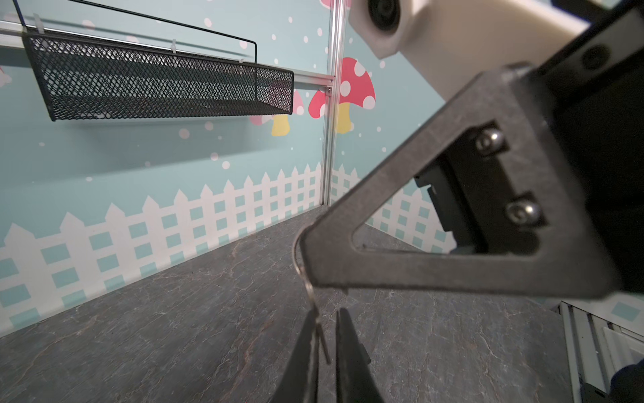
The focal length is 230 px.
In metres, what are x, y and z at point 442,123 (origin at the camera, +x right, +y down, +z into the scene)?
(0.036, -0.020, 0.069)

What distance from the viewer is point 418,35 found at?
0.103 meters

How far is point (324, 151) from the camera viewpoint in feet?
2.887

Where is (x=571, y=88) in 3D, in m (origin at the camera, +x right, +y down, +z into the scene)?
(0.072, -0.029, 0.066)

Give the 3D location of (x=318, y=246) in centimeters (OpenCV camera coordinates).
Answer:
(-0.2, 1.4, 6.8)

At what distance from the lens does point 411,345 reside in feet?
1.312

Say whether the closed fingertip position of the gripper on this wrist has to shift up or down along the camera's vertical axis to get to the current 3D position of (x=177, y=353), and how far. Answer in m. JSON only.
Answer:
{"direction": "down", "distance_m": 0.187}

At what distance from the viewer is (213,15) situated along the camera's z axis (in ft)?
1.642

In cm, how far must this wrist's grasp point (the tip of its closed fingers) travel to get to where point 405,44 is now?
12.6

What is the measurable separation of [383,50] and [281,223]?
675 millimetres

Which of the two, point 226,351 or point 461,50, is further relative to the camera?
point 226,351

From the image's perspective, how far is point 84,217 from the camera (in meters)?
0.431

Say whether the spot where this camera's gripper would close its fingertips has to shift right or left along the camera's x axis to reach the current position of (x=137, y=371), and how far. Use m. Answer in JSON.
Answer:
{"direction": "left", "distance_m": 0.279}

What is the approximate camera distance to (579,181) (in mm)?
60

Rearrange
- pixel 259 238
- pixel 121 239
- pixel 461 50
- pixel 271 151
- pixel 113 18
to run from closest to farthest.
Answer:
pixel 461 50 → pixel 113 18 → pixel 121 239 → pixel 259 238 → pixel 271 151

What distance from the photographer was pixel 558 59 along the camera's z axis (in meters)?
0.069

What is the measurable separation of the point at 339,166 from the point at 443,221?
2.532 ft

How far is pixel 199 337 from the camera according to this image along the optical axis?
0.386 meters

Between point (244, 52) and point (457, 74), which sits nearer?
point (457, 74)

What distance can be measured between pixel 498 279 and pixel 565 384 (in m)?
0.520

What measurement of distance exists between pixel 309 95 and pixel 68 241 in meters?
0.677

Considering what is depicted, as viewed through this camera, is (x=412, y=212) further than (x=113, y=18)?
Yes

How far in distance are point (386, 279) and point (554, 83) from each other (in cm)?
7.6

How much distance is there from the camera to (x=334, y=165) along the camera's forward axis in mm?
896

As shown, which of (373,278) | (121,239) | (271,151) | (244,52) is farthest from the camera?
(271,151)

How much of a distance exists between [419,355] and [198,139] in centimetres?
62.7

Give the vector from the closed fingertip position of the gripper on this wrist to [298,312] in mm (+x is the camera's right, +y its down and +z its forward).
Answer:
(-54, 167, 350)
